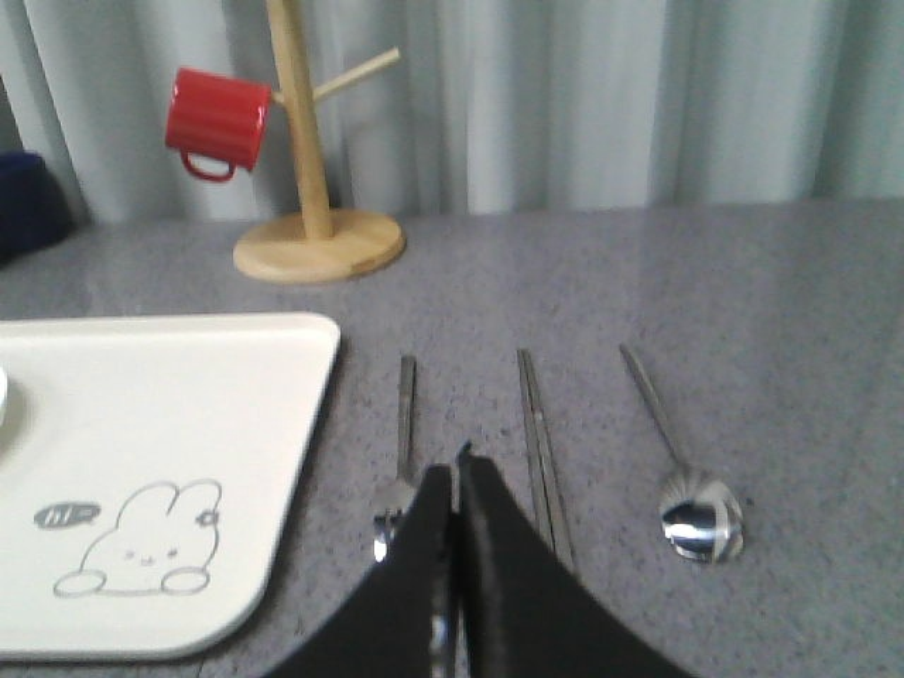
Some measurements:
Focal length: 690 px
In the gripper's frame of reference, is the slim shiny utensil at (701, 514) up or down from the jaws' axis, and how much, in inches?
down by 4.8
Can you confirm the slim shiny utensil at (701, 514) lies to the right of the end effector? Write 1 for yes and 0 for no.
1
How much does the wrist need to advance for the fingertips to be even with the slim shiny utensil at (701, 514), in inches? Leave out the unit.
6.7
